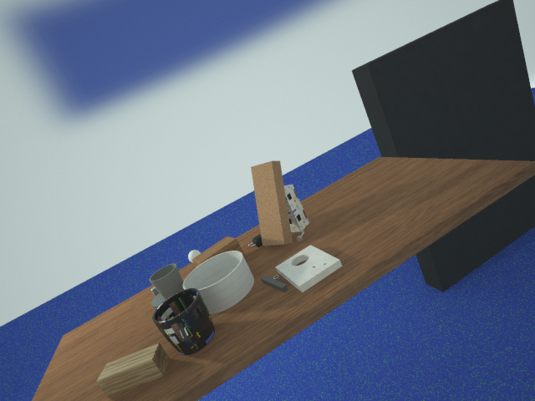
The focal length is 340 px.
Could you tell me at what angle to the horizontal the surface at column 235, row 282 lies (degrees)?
89
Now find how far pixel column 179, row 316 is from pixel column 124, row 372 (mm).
139
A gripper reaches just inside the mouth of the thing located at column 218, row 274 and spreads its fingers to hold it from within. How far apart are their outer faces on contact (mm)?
143
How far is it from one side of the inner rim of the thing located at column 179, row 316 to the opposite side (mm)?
87
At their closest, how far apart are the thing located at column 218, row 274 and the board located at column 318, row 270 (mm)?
59
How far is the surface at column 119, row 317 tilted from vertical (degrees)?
90
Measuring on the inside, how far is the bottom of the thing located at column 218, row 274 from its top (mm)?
61
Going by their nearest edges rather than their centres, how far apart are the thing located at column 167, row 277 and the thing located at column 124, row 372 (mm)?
172
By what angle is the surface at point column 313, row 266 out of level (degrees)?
0
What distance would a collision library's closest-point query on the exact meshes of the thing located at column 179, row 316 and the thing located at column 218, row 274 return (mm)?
21
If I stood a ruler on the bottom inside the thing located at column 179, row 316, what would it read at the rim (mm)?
82
